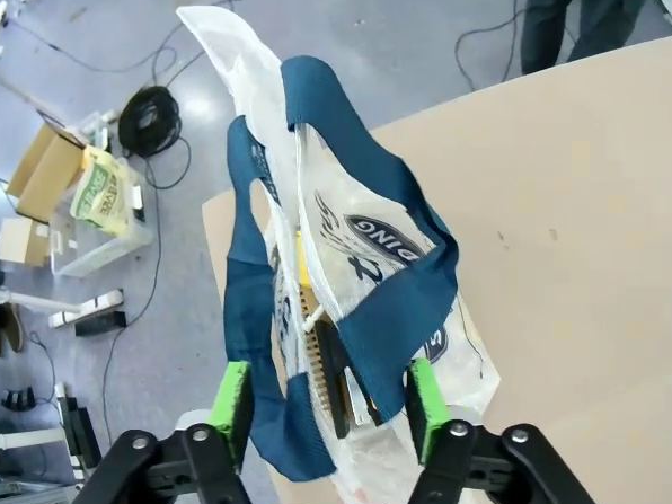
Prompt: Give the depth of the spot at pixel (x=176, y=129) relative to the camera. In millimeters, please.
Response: 1706 millimeters from the camera.

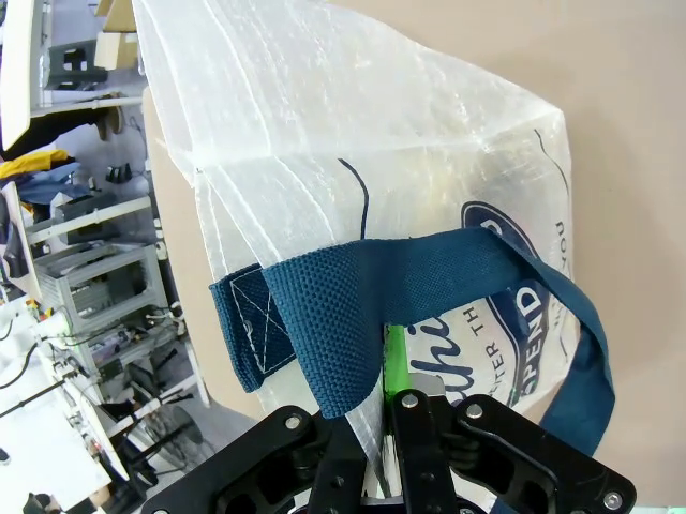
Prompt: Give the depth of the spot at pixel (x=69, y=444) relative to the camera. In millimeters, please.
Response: 1852 millimeters from the camera.

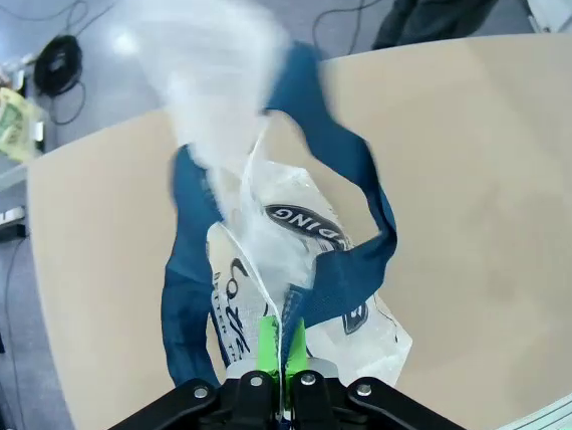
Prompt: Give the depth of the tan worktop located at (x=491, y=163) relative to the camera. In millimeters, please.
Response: 460 millimeters from the camera.

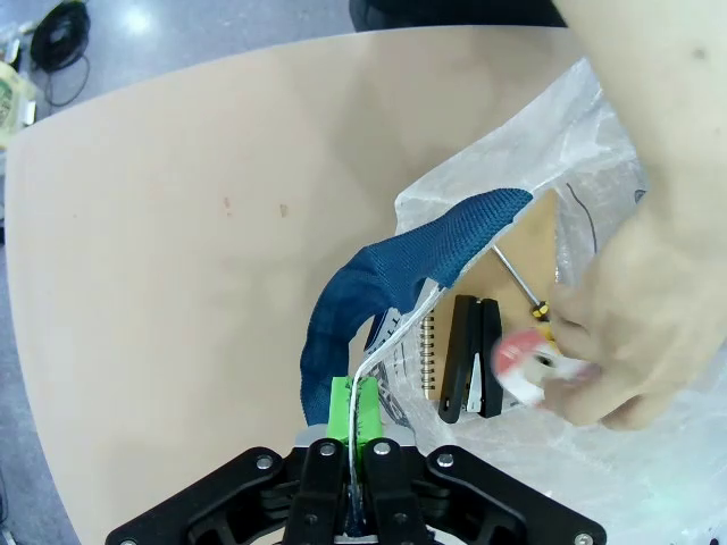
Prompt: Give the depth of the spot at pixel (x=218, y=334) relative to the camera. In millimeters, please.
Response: 389 millimeters from the camera.

